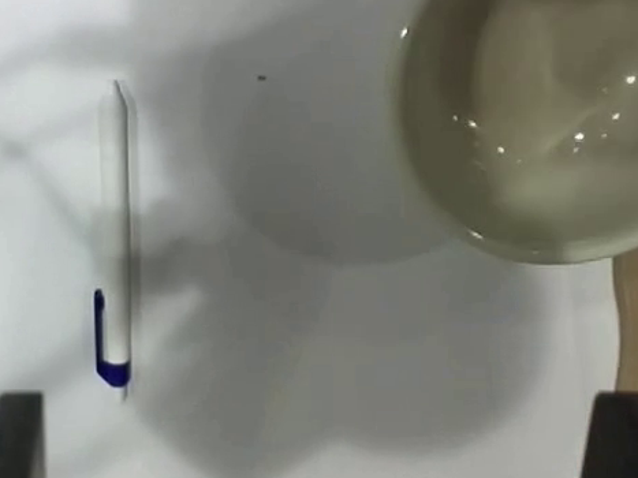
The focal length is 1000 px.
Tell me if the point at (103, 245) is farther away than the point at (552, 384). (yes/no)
No.

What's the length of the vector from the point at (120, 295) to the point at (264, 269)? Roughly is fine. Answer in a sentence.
A straight line from the point at (120, 295) to the point at (264, 269) would be 62 millimeters long.

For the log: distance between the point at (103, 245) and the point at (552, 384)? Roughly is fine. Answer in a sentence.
The point at (552, 384) lies at a distance from the point at (103, 245) of about 212 millimeters.

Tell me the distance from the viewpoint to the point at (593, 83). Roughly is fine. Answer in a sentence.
From the lens, the point at (593, 83) is about 416 millimeters away.

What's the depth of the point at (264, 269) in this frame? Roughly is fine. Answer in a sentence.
The point at (264, 269) is at a depth of 430 millimeters.

